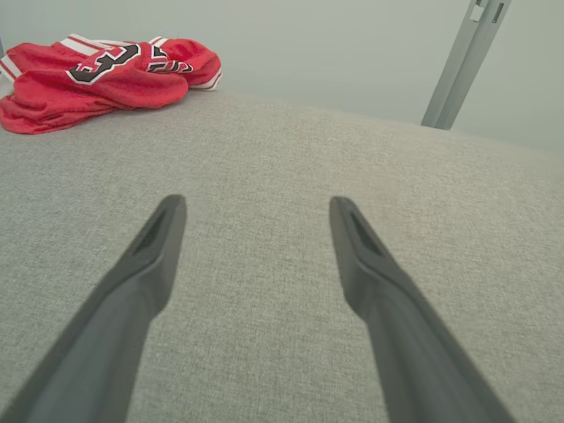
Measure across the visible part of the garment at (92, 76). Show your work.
True size ~ 23.8 cm
Edges: (13, 91), (215, 54)
Apparent size = sqrt((215 - 13)**2 + (91 - 54)**2) = 205 px
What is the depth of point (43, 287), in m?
0.21
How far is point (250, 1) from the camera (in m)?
0.69
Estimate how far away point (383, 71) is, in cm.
72.3
